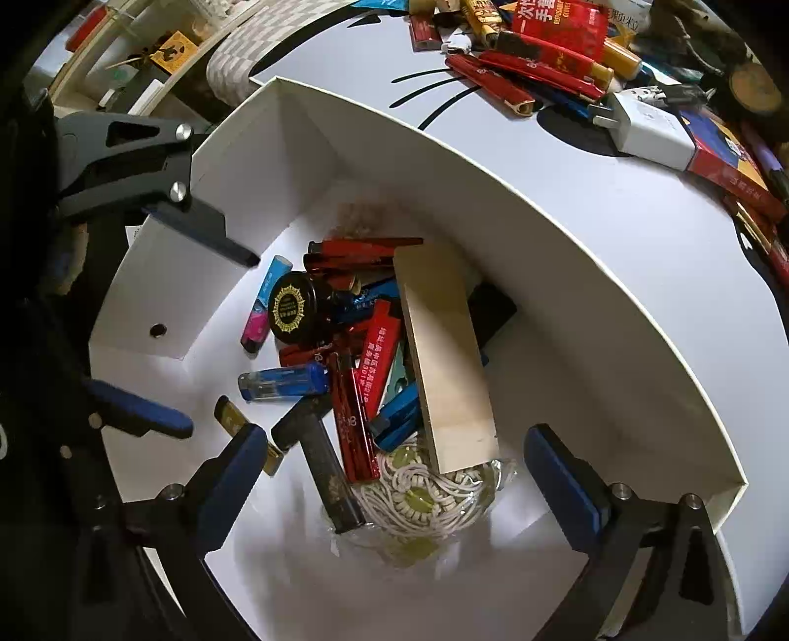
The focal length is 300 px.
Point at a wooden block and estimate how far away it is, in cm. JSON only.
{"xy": [445, 352], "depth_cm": 15.2}
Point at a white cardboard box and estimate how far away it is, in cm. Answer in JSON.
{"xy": [582, 361], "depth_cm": 12.6}
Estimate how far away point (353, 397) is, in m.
0.176
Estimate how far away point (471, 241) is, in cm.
14.2
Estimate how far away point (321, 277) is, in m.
0.198
